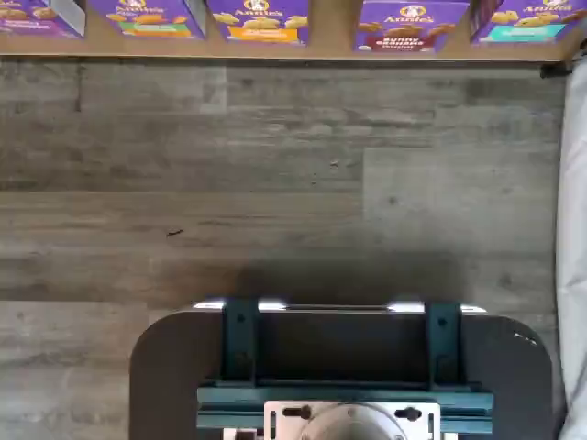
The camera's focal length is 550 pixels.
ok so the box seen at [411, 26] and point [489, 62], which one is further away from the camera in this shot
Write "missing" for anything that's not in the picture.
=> Point [489, 62]
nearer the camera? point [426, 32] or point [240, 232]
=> Point [426, 32]
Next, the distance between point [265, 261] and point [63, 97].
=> 47.2 cm
